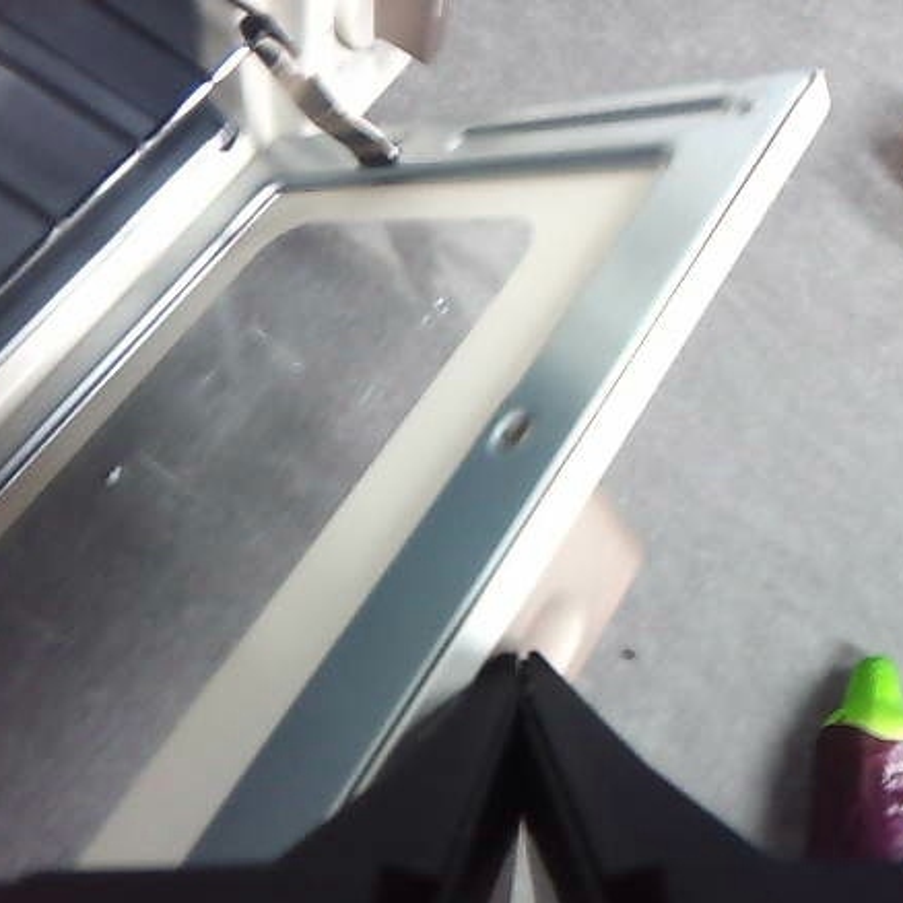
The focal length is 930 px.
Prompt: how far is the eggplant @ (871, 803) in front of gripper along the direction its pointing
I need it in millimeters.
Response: About 123 millimeters

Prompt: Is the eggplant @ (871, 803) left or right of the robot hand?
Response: Right

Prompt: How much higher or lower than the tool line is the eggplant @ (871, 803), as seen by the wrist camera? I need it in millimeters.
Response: Down 111 millimeters

